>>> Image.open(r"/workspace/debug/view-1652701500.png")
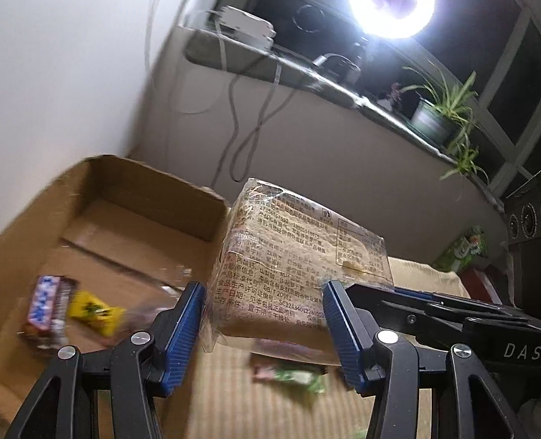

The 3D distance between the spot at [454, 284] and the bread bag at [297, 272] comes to 22.0 inches.
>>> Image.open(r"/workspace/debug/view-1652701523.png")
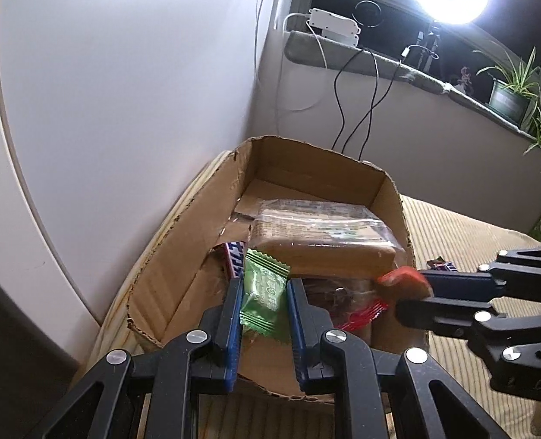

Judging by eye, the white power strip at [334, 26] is 21.4 inches from the camera.
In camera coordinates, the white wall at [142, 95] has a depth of 6.7 inches.
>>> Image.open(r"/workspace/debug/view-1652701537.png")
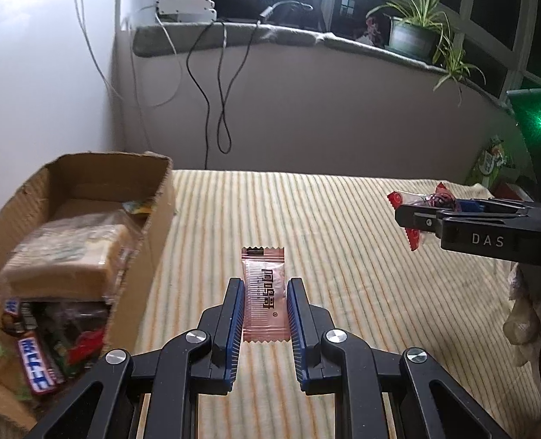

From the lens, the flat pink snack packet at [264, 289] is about 4.7 inches away.
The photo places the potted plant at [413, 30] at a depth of 20.3 inches.
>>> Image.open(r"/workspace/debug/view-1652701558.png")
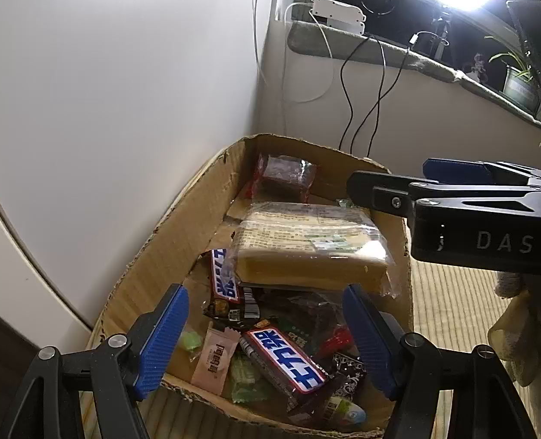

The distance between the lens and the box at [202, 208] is 8.8 inches.
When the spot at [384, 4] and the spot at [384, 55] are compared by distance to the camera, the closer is the spot at [384, 55].
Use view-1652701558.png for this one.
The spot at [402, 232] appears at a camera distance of 8.0 inches.
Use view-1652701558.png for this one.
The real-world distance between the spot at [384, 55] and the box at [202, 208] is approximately 21.8 inches.
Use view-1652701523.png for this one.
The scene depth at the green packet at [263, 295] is 4.4 inches.
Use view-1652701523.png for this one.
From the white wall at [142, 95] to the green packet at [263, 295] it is 6.7 inches.
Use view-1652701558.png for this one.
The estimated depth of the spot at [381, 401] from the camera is 4.8 inches.
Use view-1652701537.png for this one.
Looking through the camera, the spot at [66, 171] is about 9.8 inches away.
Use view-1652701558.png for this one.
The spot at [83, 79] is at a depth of 4.6 inches.
